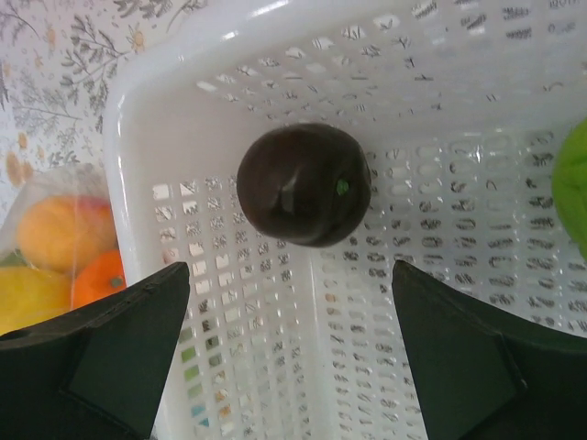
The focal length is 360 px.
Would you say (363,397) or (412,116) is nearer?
(412,116)

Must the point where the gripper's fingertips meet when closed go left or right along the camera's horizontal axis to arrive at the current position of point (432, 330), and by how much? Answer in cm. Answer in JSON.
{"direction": "right", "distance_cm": 4.2}

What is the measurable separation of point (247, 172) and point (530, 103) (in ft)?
0.414

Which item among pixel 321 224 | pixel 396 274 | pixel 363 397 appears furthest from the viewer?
pixel 363 397

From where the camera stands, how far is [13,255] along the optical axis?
289 mm

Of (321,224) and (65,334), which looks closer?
(65,334)

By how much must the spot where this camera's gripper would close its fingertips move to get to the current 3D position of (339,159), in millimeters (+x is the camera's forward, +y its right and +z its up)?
(12, 22, 48)

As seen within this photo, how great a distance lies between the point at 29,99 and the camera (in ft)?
1.316

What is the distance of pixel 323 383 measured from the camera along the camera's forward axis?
246mm

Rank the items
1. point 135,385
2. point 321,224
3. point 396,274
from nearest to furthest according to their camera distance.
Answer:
point 135,385
point 396,274
point 321,224

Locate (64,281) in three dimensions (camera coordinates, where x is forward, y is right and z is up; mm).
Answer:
(281, -181, -46)

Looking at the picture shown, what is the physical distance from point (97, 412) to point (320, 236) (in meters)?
0.113

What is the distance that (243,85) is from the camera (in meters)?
0.144

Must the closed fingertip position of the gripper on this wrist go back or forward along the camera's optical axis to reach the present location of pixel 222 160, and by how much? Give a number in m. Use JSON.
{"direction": "forward", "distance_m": 0.036}

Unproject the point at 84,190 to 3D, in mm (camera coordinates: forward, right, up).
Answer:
(360, -210, 34)

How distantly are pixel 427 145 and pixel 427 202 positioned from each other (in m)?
0.029

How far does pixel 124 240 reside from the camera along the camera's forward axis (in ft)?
0.535

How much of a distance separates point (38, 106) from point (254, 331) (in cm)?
37.1

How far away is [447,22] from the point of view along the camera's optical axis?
0.337ft

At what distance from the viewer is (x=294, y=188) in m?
0.157

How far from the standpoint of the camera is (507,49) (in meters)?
0.117

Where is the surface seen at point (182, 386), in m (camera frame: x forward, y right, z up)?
(0.181, -0.056, -0.082)

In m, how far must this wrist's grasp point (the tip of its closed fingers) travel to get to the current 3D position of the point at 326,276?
0.084

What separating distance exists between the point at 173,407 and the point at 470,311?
0.501 feet

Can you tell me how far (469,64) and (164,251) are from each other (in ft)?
0.490

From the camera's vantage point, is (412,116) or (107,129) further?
(412,116)

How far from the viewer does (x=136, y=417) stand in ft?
0.325
